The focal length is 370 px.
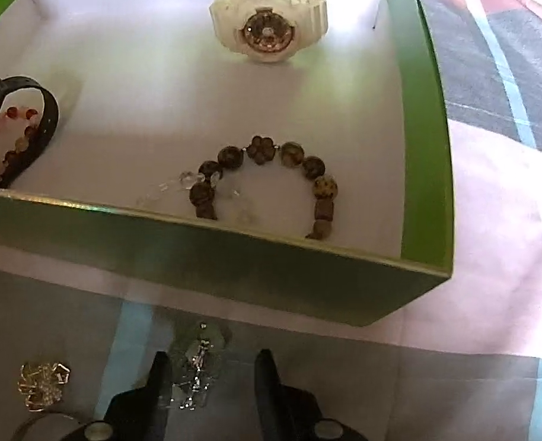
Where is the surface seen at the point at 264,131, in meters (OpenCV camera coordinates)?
(-0.003, -0.046, 0.185)

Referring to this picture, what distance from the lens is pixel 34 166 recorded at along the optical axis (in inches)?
6.87

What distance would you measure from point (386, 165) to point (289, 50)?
0.09m

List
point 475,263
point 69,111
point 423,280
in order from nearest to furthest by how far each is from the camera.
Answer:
point 423,280, point 475,263, point 69,111

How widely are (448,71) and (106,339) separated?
0.26 metres

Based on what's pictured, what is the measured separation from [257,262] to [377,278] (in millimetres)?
32

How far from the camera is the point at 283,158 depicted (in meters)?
0.17

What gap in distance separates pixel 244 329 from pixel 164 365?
4.7cm

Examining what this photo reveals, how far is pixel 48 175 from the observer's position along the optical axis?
17.2 cm

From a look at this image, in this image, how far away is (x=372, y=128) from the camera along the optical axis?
0.19 m

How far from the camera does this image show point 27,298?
0.14 metres

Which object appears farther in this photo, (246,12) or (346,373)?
(246,12)

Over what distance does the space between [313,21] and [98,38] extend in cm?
15.2

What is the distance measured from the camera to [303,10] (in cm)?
17.9

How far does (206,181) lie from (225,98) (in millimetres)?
59

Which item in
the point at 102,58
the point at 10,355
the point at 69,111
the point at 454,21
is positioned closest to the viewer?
the point at 10,355

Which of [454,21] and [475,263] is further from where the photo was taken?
[454,21]

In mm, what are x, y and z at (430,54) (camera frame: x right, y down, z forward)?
(59, -61, 114)

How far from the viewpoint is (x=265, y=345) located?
14.1 cm

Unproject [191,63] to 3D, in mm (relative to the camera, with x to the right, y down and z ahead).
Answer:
(-45, -98, 207)

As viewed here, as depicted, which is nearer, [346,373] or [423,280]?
[423,280]

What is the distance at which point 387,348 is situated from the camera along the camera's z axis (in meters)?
0.14

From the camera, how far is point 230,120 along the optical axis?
187mm
